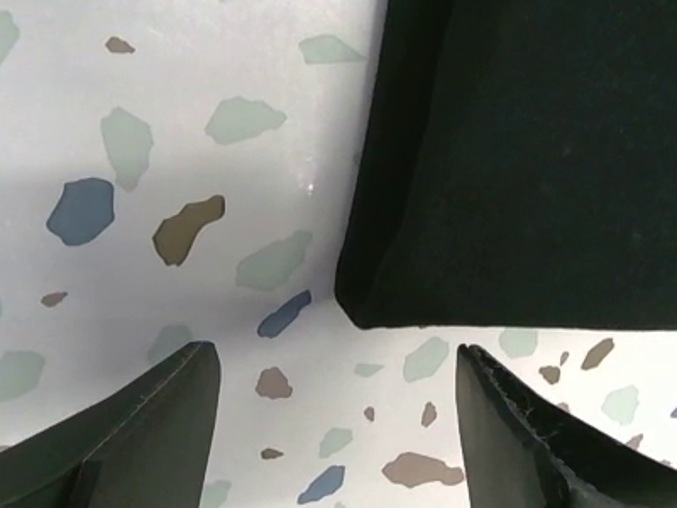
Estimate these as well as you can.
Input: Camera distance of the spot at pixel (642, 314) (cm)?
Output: 19.7 centimeters
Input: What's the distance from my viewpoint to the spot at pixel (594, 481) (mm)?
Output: 74 millimeters
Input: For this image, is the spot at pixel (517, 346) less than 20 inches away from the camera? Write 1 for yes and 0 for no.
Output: 1
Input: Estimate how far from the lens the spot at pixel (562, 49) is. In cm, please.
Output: 16.0 centimeters
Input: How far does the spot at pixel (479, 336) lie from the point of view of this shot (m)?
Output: 0.192 meters
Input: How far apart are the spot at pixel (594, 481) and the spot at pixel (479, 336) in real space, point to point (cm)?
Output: 11.8 centimeters
